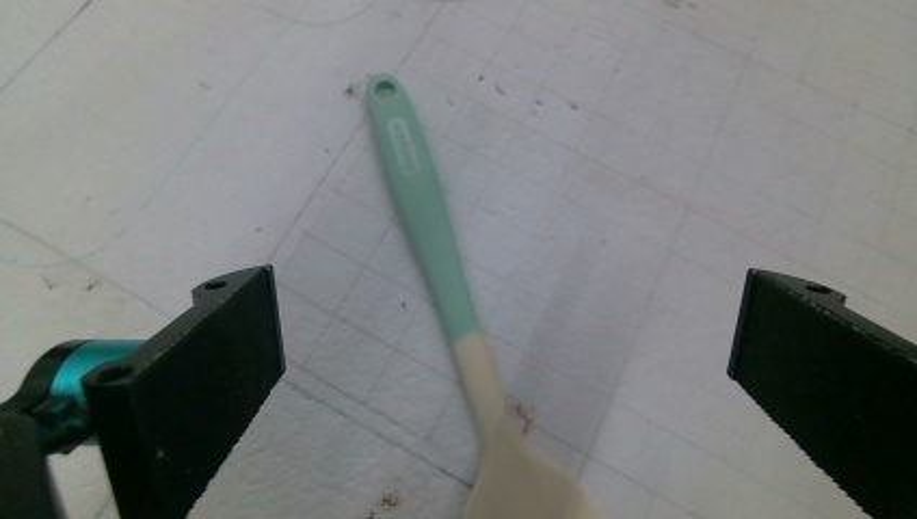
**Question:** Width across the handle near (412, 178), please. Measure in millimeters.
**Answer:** Approximately 17 millimeters

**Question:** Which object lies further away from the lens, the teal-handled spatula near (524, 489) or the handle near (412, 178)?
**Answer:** The handle

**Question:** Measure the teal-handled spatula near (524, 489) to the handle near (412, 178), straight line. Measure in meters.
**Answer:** Approximately 0.113 meters

